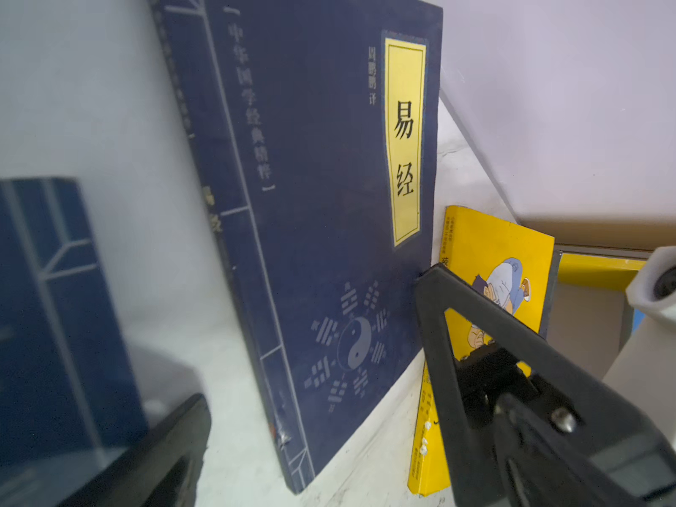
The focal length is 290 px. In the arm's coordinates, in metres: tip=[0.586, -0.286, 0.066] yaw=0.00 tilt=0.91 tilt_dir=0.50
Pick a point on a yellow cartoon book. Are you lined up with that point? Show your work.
Yellow cartoon book: pixel (498, 254)
Where the gripper would land if lowered straight down: (288, 378)
Offset right in the picture ≈ 0.202 m
Offset up in the picture ≈ 0.035 m
Picture right, in the arm's axes = (cos(yaw), sin(yaw)) = (cos(0.00), sin(0.00)) = (1.000, 0.000)
Picture up, in the arm's axes = (-sin(yaw), cos(yaw)) = (0.000, 1.000)
Move = offset right · picture right + offset up · picture up = 0.202 · (1.000, 0.000) + 0.035 · (0.000, 1.000) = (0.202, 0.035) m
Goal = tip + move = (0.586, -0.286) + (0.202, 0.035) = (0.788, -0.251) m
Distance to move = √(0.202² + 0.035²) = 0.205 m
Lined up (within 0.02 m)? 0.205 ≥ 0.02, so no
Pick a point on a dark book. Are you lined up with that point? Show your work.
Dark book: pixel (306, 83)
Where the gripper would land if lowered straight down: (288, 378)
Offset right in the picture ≈ 0.000 m
Offset up in the picture ≈ 0.105 m
Picture right, in the arm's axes = (cos(yaw), sin(yaw)) = (cos(0.00), sin(0.00)) = (1.000, 0.000)
Picture up, in the arm's axes = (-sin(yaw), cos(yaw)) = (0.000, 1.000)
Move = offset right · picture right + offset up · picture up = 0.000 · (1.000, 0.000) + 0.105 · (0.000, 1.000) = (0.000, 0.105) m
Goal = tip + move = (0.586, -0.286) + (0.000, 0.105) = (0.586, -0.181) m
Distance to move = √(0.000² + 0.105²) = 0.105 m
Lined up (within 0.02 m)? 0.105 ≥ 0.02, so no
